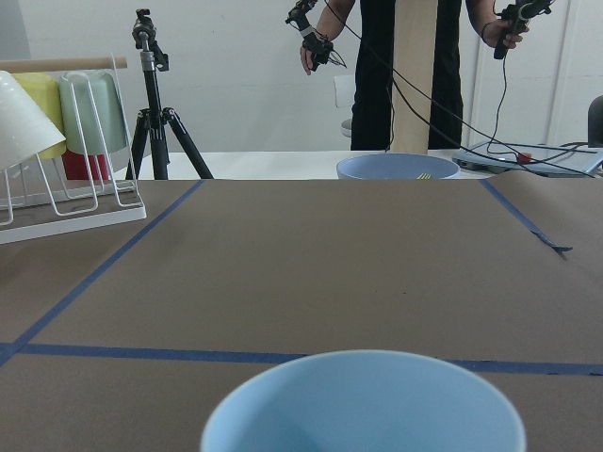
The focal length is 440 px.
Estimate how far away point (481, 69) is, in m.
2.291
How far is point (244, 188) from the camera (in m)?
0.598
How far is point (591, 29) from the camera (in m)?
2.193
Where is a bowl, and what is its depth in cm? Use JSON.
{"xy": [397, 165], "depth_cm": 79.3}
